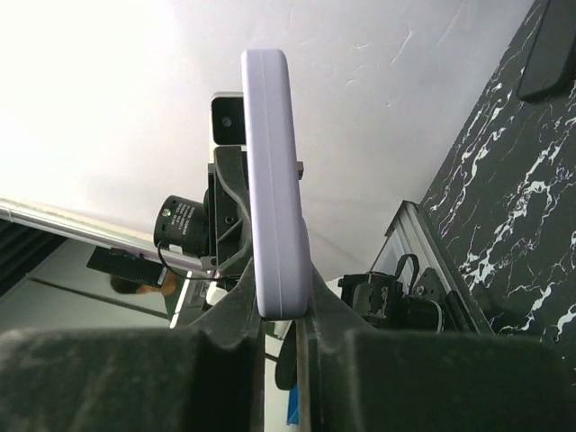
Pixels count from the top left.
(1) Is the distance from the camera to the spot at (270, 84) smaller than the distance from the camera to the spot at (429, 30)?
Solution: Yes
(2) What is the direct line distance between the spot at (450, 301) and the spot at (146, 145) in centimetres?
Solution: 62.0 cm
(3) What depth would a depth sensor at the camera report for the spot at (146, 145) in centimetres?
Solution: 71.2 cm
